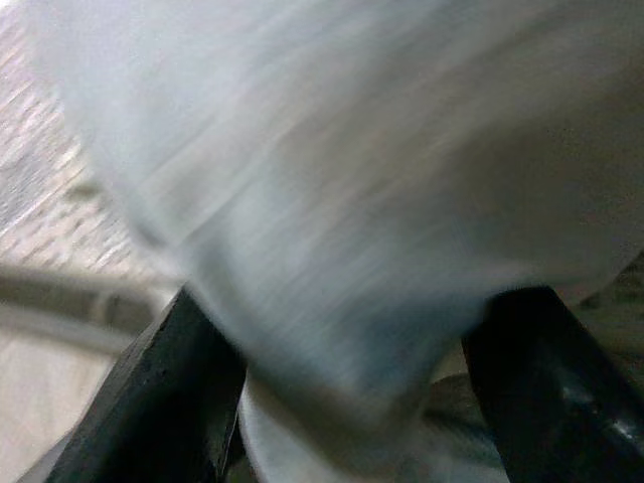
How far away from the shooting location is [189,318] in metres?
0.064

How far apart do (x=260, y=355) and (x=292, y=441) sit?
26mm

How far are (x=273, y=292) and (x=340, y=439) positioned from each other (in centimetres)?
3.4

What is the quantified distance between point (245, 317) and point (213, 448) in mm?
22

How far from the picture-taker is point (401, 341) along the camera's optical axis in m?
0.062

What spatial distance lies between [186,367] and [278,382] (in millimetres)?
15

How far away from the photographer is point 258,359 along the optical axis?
0.065m

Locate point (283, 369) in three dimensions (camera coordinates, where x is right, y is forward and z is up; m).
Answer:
(-0.006, 0.065, -0.021)

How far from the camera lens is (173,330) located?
64 millimetres

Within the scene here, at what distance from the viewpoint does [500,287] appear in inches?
2.46

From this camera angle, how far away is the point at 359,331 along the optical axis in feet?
0.199

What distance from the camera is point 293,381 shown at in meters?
0.066

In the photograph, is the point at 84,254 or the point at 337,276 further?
the point at 84,254

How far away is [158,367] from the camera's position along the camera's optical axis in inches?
2.38

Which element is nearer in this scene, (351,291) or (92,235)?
(351,291)

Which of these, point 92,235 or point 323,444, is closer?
point 323,444

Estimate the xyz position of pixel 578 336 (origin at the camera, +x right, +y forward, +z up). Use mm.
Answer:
(39, 63, -15)

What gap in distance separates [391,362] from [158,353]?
36mm

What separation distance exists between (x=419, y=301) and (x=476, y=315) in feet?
0.034

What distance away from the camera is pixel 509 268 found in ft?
0.210

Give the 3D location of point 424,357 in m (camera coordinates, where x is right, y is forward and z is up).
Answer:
(0.016, 0.065, -0.019)
